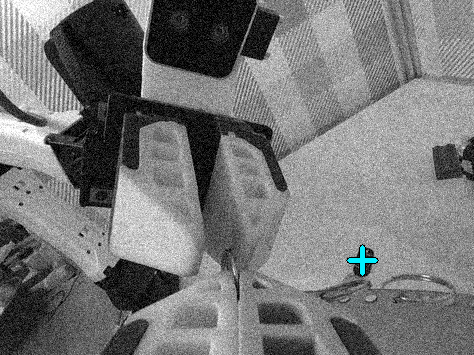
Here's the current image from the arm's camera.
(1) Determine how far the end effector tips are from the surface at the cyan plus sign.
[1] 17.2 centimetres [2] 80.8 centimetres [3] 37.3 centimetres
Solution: [3]
